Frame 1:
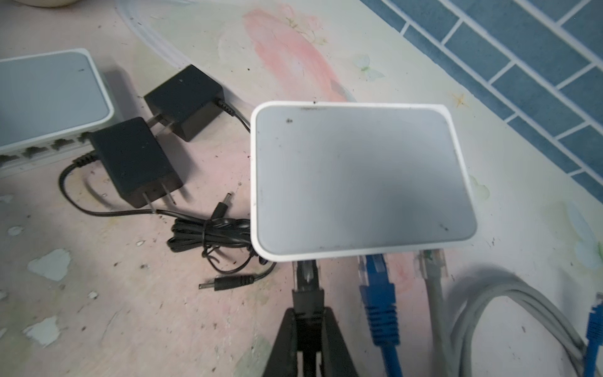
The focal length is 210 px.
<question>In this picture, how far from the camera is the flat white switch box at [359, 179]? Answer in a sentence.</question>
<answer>The estimated depth of the flat white switch box at [359, 179] from the camera is 10.1 cm.</answer>
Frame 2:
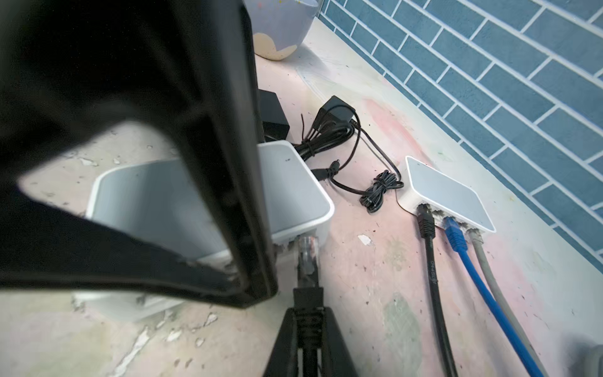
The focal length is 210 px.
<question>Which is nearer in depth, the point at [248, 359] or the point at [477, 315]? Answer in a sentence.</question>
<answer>For the point at [248, 359] versus the point at [477, 315], closer to the camera is the point at [248, 359].</answer>
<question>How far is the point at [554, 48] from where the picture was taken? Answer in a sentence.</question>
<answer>From where the picture was taken, the point at [554, 48] is about 35.1 cm away.</answer>
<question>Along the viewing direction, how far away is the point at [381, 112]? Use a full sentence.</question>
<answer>The distance from the camera to the point at [381, 112] comes out to 37.7 cm.</answer>
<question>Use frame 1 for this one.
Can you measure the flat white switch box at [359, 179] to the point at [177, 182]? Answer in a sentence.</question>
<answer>Taking depth into account, the flat white switch box at [359, 179] and the point at [177, 182] are 13.8 cm apart.</answer>
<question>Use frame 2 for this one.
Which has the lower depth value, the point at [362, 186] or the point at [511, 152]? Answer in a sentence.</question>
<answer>Of the point at [511, 152] and the point at [362, 186], the one nearer the lens is the point at [362, 186].</answer>
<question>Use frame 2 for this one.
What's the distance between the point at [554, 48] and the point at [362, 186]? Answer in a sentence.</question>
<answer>The direct distance between the point at [554, 48] and the point at [362, 186] works out to 43.3 cm.</answer>
